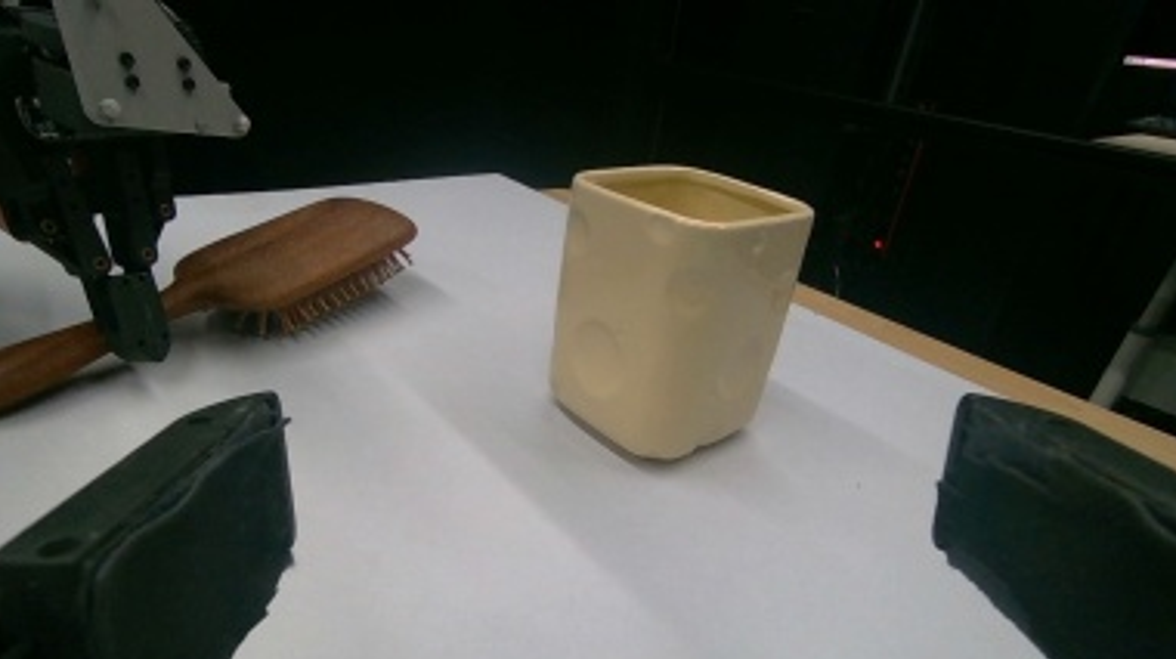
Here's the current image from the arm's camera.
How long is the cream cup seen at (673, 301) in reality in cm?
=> 13.7
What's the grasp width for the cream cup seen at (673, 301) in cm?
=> 9.6
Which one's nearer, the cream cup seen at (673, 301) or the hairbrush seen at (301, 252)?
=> cream cup
